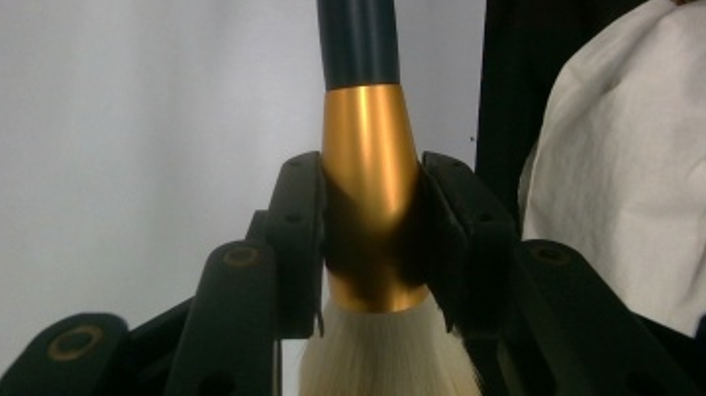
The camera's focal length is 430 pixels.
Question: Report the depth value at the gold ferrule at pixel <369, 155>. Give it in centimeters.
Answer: 7.7 centimeters

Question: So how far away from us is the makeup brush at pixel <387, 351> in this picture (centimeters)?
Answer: 7.6 centimeters

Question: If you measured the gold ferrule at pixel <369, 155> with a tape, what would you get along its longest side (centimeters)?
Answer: 4.1 centimeters

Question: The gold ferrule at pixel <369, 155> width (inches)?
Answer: 0.7 inches

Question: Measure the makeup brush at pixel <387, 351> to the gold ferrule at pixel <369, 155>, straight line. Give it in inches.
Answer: 1.4 inches

